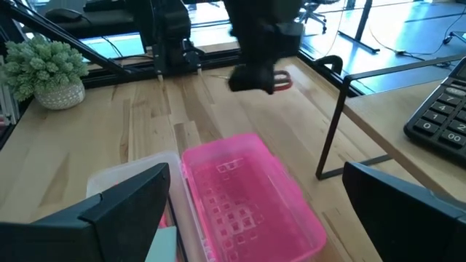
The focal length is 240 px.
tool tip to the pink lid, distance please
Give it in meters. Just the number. 0.236
